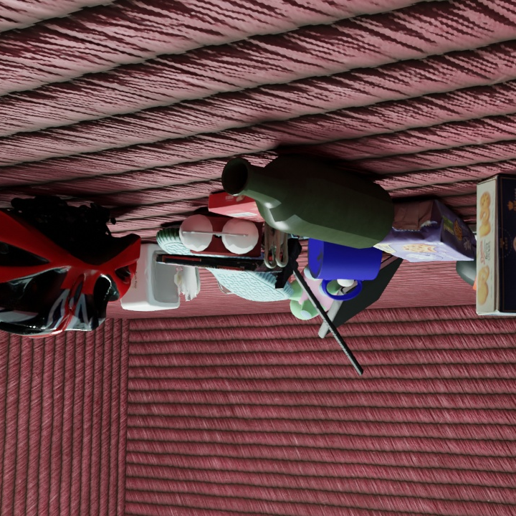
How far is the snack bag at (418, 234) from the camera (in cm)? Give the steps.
Opposite edges: (373, 246), (475, 243)
True size ≈ 13.1 cm
Size in pixels = sqrt((475 - 373)^2 + (246 - 243)^2) = 102 px
Focal length ≈ 660 px
Depth = focal length * true size / size in pixels = 660 * 13.1 / 102 = 84.8 cm
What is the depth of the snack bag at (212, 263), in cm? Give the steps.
Opposite edges: (156, 260), (283, 266)
True size ≈ 16.7 cm
Size in pixels = sqrt((283 - 156)^2 + (266 - 260)^2) = 127 px
Depth = focal length * true size / size in pixels = 660 * 16.7 / 127 = 86.8 cm
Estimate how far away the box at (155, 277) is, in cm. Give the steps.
Opposite edges: (124, 294), (197, 294)
True size ≈ 11.9 cm
Size in pixels = 197 - 124 = 73 px
Depth = focal length * true size / size in pixels = 660 * 11.9 / 73 = 107.6 cm
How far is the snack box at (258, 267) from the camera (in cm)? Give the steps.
Opposite edges: (214, 258), (285, 282)
True size ≈ 13.7 cm
Size in pixels = sqrt((285 - 214)^2 + (282 - 258)^2) = 75 px
Depth = focal length * true size / size in pixels = 660 * 13.7 / 75 = 120.6 cm
